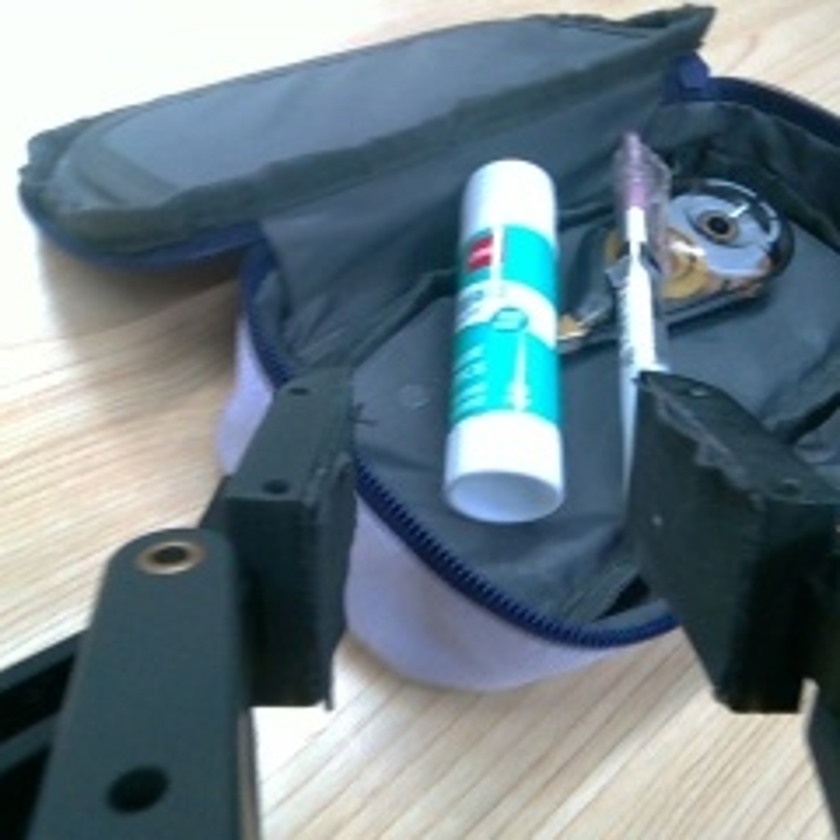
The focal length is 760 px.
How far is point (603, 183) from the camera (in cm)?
24.8
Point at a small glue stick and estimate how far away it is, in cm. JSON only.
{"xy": [505, 449], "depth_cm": 15.7}
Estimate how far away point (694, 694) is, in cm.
16.9
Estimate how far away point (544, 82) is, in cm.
21.1
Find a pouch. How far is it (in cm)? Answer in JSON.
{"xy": [302, 162], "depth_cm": 18.0}
